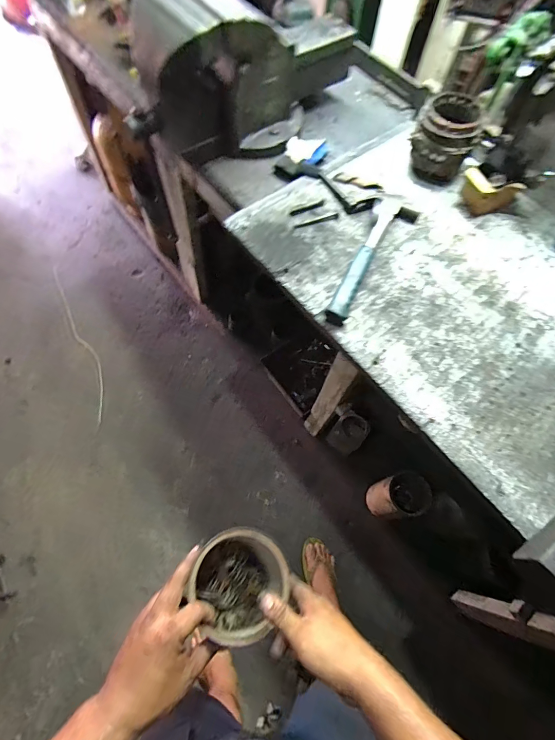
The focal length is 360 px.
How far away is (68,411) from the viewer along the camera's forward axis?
4.890 ft

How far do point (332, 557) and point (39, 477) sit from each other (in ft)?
3.657

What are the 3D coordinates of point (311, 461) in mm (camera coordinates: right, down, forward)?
(133, 354, 1401)

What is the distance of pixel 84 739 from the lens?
35.0 cm

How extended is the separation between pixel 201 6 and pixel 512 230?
0.713 meters

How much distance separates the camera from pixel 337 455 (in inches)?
53.19

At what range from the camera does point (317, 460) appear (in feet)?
4.568

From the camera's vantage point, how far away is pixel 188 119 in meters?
0.781

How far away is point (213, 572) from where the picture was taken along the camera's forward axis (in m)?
0.572

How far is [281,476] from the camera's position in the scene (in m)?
1.382

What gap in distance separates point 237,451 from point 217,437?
0.353 ft

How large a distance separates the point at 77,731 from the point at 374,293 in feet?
2.336

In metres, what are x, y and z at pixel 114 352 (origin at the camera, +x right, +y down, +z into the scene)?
(-0.705, -0.077, 1.564)

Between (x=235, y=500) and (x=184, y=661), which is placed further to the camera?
(x=235, y=500)

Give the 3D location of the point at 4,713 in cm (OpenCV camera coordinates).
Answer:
(-78.4, 98.6, 103.7)

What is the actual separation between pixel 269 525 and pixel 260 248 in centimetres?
101.0

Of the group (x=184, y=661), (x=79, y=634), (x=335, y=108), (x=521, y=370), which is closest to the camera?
(x=184, y=661)

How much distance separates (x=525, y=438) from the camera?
22.77 inches

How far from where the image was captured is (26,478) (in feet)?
4.384

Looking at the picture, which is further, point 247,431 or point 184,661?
point 247,431

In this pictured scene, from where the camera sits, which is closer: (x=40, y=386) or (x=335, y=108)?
(x=335, y=108)

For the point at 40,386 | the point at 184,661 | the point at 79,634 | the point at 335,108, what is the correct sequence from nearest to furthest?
the point at 184,661 → the point at 335,108 → the point at 79,634 → the point at 40,386

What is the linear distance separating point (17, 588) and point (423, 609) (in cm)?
133.8
